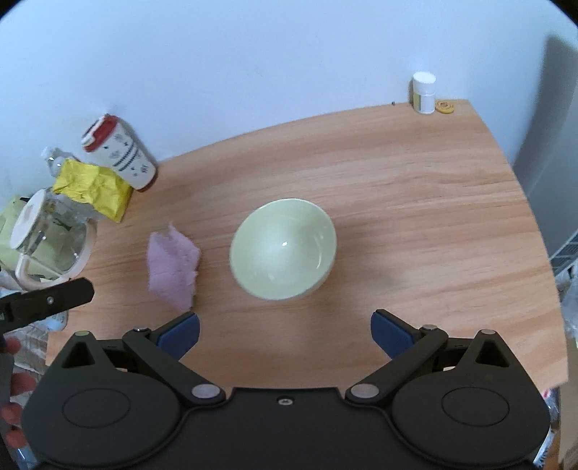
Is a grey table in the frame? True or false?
false
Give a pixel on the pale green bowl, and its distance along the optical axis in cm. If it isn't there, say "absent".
(283, 250), 31.5 cm
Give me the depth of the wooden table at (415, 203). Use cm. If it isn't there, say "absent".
The wooden table at (415, 203) sits about 33.3 cm away.
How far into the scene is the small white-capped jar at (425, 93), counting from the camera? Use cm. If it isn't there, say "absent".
The depth is 34.0 cm.
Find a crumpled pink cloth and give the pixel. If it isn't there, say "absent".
(172, 265)
